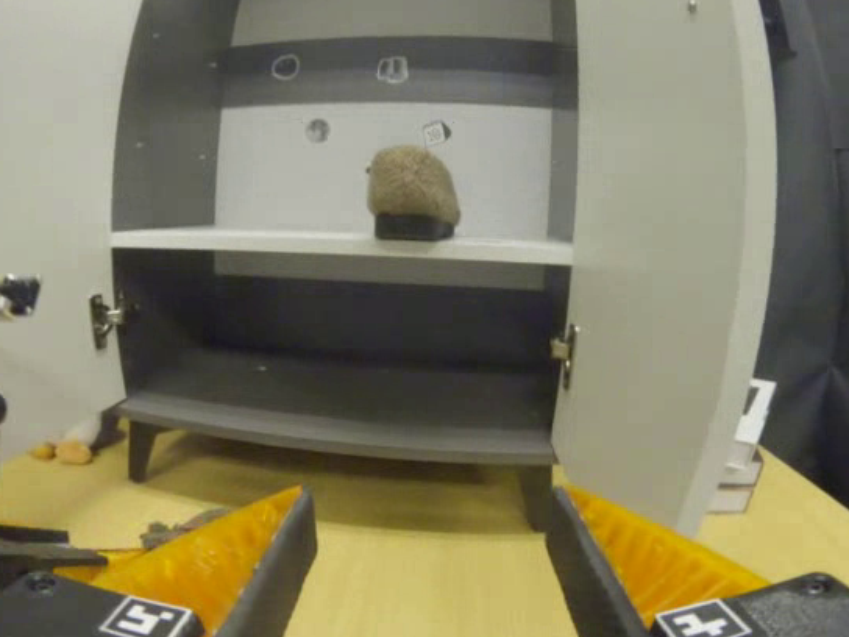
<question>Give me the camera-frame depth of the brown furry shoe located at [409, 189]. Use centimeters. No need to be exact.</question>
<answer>37 cm</answer>
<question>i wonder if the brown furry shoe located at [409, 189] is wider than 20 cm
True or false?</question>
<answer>false</answer>
